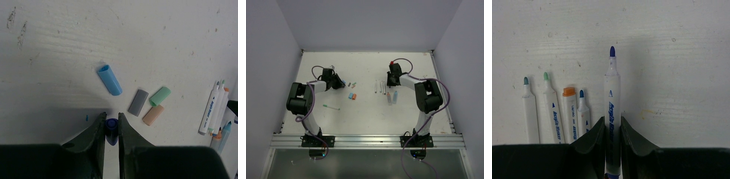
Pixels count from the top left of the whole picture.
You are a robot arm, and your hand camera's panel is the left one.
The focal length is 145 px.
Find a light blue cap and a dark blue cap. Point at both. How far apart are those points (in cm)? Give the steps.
Light blue cap: pixel (109, 79), depth ≈ 13.5 cm
Dark blue cap: pixel (111, 133), depth ≈ 12.4 cm
Offset across the image ≈ 4.7 cm
Depth offset = 13.5 - 12.4 = 1.1 cm
Straight-line distance = sqrt(offset across the image^2 + depth offset^2) = sqrt(4.7^2 + 1.1^2) = 4.8 cm
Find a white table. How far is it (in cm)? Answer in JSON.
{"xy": [55, 44], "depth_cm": 11.0}
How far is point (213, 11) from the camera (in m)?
0.22
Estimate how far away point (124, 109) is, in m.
0.17
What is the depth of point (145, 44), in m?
0.16
